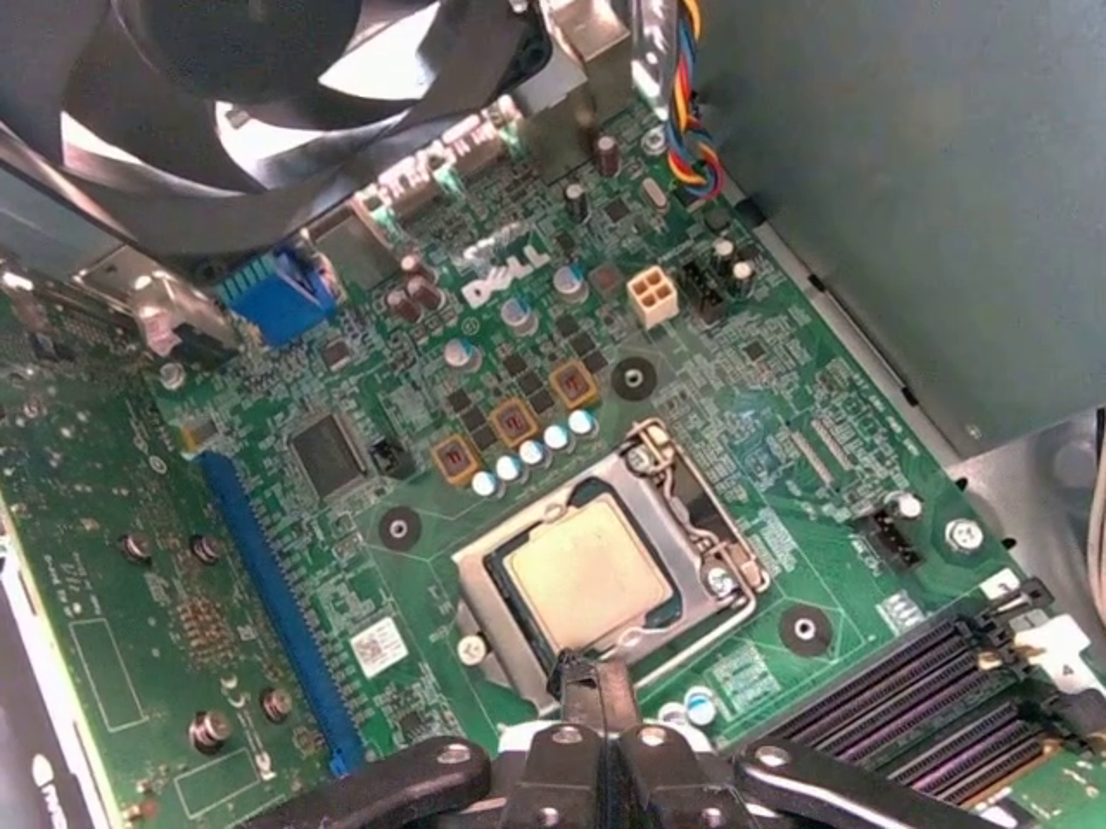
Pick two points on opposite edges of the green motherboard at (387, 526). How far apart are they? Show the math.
Real span: about 18.7 cm
Endpoints: (57, 638), (860, 368)
Span in the image = sqrt((860 - 57)^2 + (638 - 368)^2) = 847 px
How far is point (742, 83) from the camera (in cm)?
16.8
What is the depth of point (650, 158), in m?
0.202
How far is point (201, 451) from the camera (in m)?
0.201
